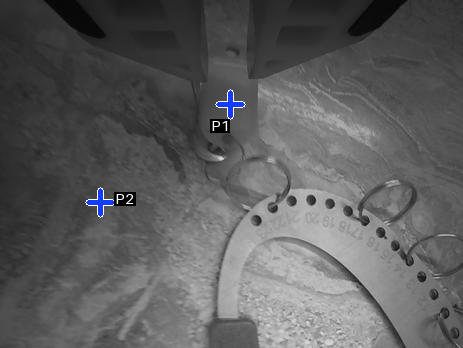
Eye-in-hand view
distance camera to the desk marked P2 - 10.0 centimetres
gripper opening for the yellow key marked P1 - 2.3 centimetres
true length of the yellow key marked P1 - 5.0 centimetres
